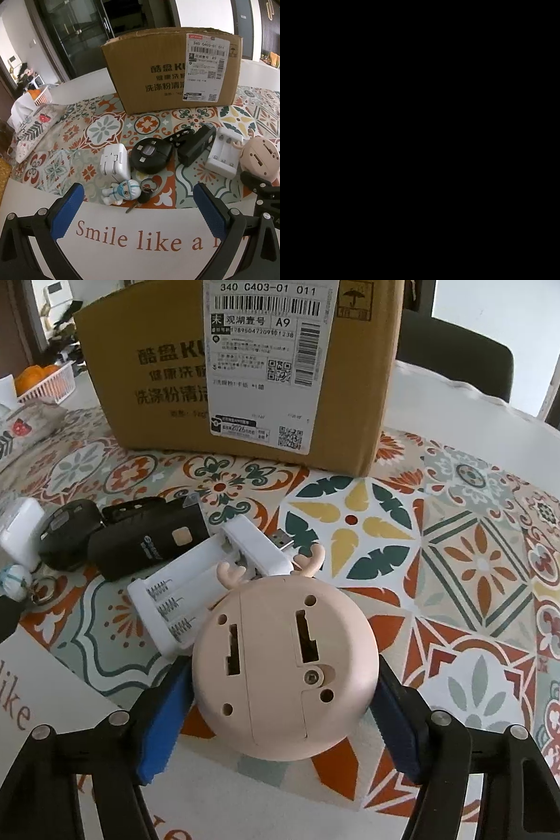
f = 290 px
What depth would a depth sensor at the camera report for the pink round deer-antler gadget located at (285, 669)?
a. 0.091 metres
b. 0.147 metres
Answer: a
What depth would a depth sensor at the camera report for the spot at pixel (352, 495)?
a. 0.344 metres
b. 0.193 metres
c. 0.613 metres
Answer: b
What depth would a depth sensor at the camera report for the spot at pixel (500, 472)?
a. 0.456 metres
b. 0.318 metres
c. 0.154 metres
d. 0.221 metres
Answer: d
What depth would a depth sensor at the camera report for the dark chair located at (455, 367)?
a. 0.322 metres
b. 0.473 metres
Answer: b
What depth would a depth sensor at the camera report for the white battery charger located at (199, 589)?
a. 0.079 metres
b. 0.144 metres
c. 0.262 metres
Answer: b
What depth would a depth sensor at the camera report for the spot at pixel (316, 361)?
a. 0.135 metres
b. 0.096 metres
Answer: a
